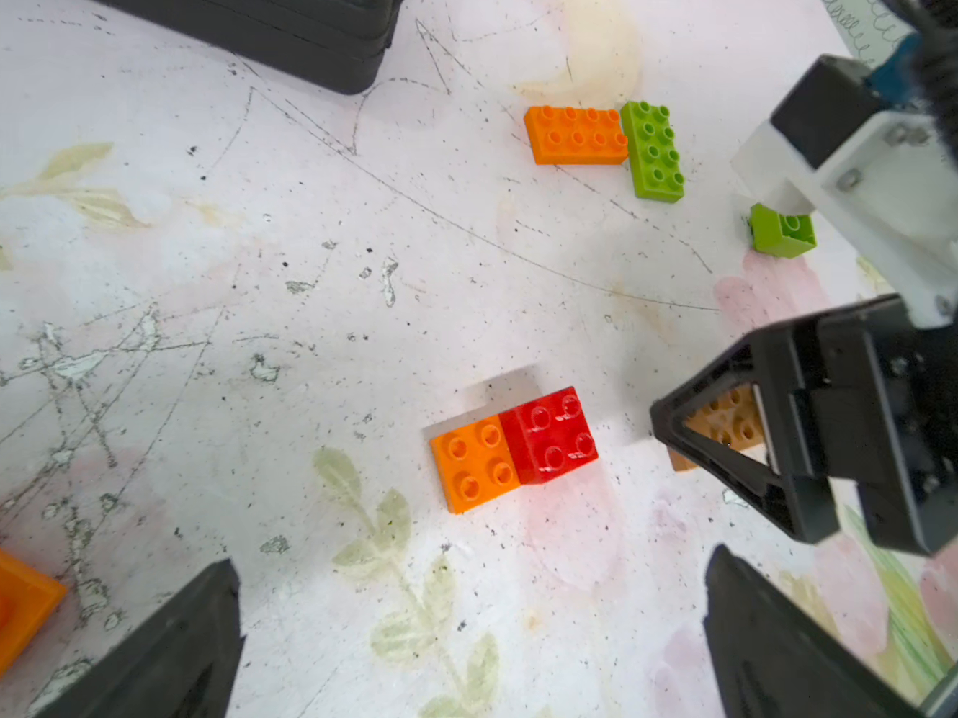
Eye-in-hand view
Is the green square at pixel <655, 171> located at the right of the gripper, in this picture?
yep
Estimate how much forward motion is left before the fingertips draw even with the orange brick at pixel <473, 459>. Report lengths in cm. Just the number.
10.0
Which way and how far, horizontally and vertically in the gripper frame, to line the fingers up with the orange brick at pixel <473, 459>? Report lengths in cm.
0.1 left, then 6.1 down
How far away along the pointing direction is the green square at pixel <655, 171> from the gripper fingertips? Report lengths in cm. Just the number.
24.9
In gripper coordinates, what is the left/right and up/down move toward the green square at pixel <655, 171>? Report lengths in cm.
11.4 right, then 2.5 up
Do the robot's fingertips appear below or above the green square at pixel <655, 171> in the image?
below
